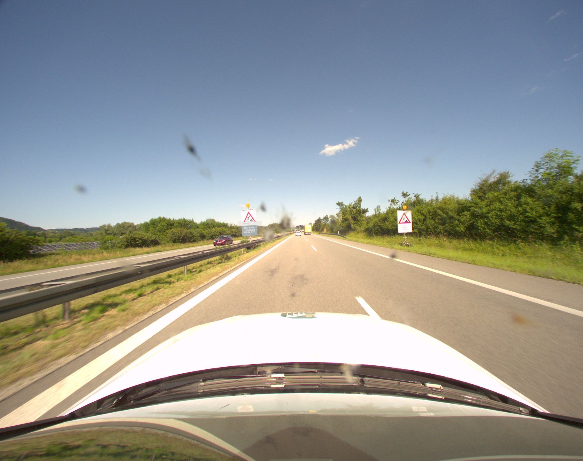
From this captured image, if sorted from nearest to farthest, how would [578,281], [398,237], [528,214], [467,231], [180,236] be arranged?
[578,281], [528,214], [467,231], [398,237], [180,236]

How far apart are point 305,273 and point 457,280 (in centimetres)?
453

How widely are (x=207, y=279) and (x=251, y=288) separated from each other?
196cm

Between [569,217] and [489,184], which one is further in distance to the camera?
[489,184]

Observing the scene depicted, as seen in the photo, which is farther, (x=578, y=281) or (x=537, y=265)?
(x=537, y=265)

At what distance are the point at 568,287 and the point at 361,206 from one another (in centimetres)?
4375

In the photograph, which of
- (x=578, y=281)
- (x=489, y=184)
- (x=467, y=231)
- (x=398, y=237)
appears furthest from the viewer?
(x=398, y=237)

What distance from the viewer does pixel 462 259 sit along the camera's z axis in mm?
10627

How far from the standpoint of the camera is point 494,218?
521 inches

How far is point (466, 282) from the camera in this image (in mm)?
6091

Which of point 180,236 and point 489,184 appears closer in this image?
point 489,184

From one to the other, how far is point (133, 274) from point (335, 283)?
495cm

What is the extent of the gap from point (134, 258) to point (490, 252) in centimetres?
2452

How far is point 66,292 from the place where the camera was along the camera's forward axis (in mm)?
3534

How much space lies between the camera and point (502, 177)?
17254mm

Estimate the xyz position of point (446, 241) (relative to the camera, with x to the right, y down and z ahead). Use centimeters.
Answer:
(1128, 90, 1626)

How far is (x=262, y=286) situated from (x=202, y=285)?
68.6 inches

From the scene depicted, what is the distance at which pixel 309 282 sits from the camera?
6.35 m

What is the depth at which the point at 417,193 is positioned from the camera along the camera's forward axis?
3110 centimetres

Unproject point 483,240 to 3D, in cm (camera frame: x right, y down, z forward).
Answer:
(1219, 74, 1416)

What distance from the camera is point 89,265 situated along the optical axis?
1337 cm

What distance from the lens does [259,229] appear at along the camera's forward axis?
18959 millimetres

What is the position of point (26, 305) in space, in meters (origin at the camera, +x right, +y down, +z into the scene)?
(-3.70, 1.04, 3.00)
